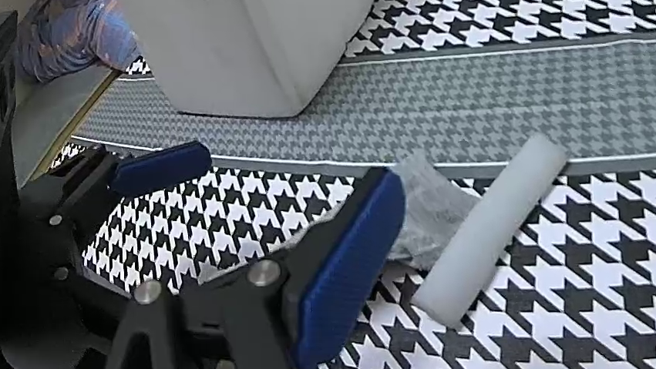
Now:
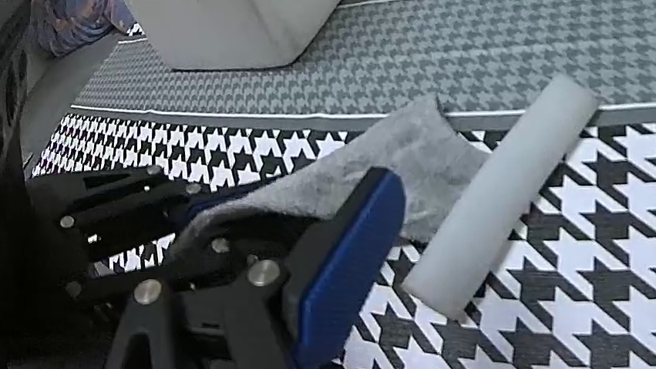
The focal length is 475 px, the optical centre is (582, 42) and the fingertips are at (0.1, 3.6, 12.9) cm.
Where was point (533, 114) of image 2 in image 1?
[514, 165]
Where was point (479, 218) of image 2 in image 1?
[472, 247]
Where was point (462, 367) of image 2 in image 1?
[459, 366]
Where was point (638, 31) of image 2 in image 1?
[602, 96]
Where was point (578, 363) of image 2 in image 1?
[553, 360]
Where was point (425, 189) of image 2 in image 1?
[430, 227]
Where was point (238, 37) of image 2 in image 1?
[254, 91]
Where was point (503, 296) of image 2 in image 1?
[492, 309]
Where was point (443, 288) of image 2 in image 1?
[443, 303]
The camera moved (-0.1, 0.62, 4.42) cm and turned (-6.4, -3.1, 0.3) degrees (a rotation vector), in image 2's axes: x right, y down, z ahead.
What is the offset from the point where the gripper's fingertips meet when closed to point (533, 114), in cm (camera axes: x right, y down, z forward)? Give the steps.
In image 1: (514, 165)
Lens distortion: small
Corrected for the turn = (514, 165) rotated by (6.4, 3.1, -0.3) degrees = (542, 109)
Parallax in x = 542 - 533 = 9 px, too small to triangulate
Estimated depth: about 18.5 cm
Right of the camera = (x - centre x) * depth / focal length = (533 - 582) * 18.5 / 475 = -1.9 cm
Down from the camera = (y - centre y) * depth / focal length = (114 - 42) * 18.5 / 475 = 2.8 cm
Offset = (right, down, depth) - fingertips = (-1.9, 2.8, 18.5) - (0.1, 3.6, 12.9) = (-2.0, -0.8, 5.6) cm
Is that point where the fingertips would close? no
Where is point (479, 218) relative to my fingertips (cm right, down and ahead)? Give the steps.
In image 1: (472, 247)
Lens distortion: too large to triangulate
Estimated depth: about 15.1 cm
Right of the camera: about -3.5 cm
Down from the camera: about 6.0 cm
Offset = (right, down, depth) - fingertips = (-3.5, 6.0, 15.1) - (0.1, 3.6, 12.9) = (-3.6, 2.4, 2.2) cm
Is that point where the fingertips would close? no
